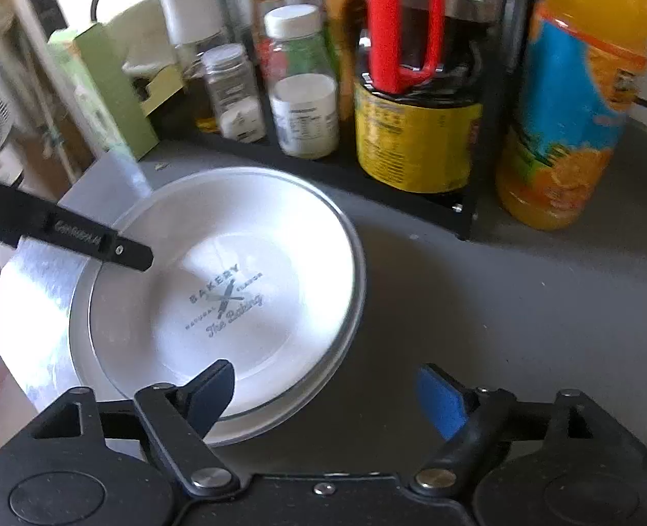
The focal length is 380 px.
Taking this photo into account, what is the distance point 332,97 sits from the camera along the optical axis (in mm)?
301

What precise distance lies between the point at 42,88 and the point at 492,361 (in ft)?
4.630

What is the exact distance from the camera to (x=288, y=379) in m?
0.191

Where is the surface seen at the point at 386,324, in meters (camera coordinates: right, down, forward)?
(0.042, 0.041, 0.253)

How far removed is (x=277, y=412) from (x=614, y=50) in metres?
0.274

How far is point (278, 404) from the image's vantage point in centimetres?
18.6

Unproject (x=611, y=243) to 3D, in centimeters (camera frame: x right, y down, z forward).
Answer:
(25.4, -2.0, 26.7)

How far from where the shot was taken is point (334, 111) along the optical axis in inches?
12.18

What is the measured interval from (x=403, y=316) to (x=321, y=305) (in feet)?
0.204

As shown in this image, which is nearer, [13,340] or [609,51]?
[609,51]

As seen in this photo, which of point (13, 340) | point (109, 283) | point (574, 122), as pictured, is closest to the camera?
point (574, 122)

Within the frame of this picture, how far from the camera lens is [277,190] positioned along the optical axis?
0.275 metres

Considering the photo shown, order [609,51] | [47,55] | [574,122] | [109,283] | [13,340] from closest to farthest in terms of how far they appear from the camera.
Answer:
[609,51]
[574,122]
[109,283]
[13,340]
[47,55]

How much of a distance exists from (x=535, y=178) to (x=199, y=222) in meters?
0.254

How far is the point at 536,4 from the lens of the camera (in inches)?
6.72

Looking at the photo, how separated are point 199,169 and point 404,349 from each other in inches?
10.42

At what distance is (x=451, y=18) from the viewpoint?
184 millimetres

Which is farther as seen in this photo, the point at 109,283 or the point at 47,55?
the point at 47,55

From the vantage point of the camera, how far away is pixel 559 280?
255 mm

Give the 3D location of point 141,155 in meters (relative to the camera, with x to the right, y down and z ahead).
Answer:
(-0.208, -0.124, 0.390)

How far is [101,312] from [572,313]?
33.7 centimetres

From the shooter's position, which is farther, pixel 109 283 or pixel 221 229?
pixel 221 229

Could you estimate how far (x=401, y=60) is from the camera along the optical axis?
0.216 meters
